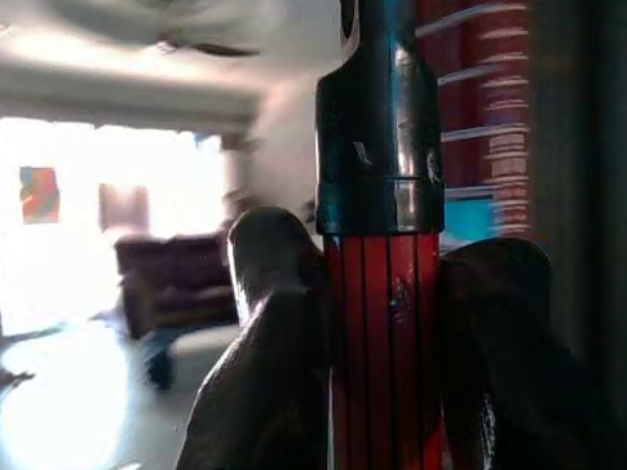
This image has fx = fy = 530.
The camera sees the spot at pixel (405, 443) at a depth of 8.9 centimeters.
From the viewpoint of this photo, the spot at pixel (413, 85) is 8.6 centimeters away.
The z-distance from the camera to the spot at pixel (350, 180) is 8.6 centimeters.
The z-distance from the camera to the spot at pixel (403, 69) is 8.5 centimeters.
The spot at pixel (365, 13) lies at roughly 8.6 centimeters from the camera.
